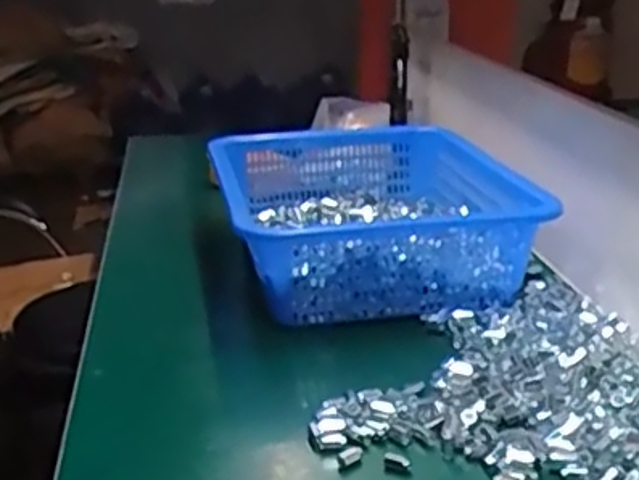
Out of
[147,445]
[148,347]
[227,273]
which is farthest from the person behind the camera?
[227,273]

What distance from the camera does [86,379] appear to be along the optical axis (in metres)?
0.862

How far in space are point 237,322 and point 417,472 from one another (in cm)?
33.0

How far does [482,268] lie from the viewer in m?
0.986

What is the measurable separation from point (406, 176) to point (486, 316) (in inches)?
16.45

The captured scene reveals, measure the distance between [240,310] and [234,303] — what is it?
0.100 feet

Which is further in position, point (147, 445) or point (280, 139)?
point (280, 139)

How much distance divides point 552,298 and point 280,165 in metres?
0.474

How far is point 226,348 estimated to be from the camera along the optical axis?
940 millimetres

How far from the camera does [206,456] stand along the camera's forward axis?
29.56 inches

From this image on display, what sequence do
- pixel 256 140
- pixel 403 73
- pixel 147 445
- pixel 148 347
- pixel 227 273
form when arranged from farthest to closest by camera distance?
pixel 403 73 → pixel 256 140 → pixel 227 273 → pixel 148 347 → pixel 147 445

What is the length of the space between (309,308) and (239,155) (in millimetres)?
384

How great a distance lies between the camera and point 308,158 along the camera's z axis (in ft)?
4.348

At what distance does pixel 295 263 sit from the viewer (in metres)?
0.931

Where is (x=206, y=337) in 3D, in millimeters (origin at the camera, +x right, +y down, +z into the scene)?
(-119, 103, 946)

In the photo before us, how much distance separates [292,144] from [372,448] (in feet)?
2.178

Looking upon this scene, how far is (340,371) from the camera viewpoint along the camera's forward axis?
3.022ft

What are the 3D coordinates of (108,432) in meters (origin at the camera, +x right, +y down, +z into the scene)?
(-0.183, 0.167, 0.774)

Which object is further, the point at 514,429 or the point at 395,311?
the point at 395,311

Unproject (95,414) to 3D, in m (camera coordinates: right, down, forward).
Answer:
(-0.201, 0.157, 0.802)

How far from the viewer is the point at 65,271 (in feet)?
5.886

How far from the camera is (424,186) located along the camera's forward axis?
1.337 metres

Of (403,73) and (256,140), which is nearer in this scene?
(256,140)
